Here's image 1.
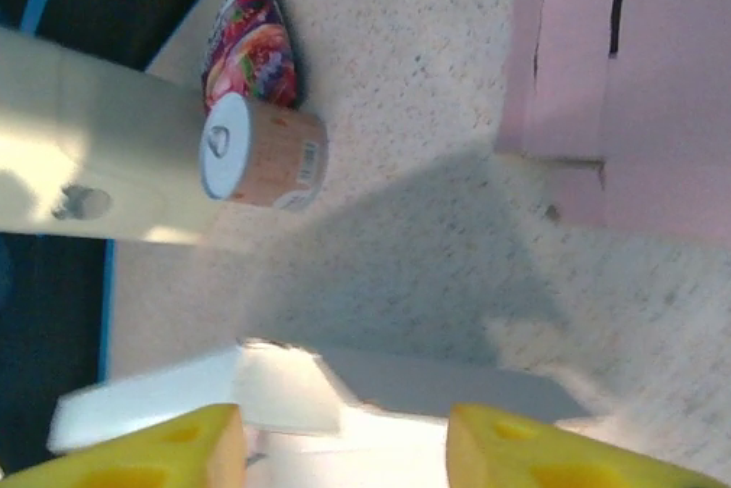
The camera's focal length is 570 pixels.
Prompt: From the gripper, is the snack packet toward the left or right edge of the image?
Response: left

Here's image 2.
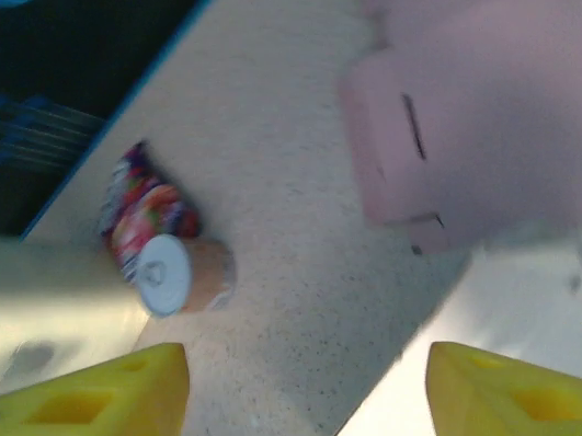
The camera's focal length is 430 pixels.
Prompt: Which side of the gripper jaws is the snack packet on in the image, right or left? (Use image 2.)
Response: left

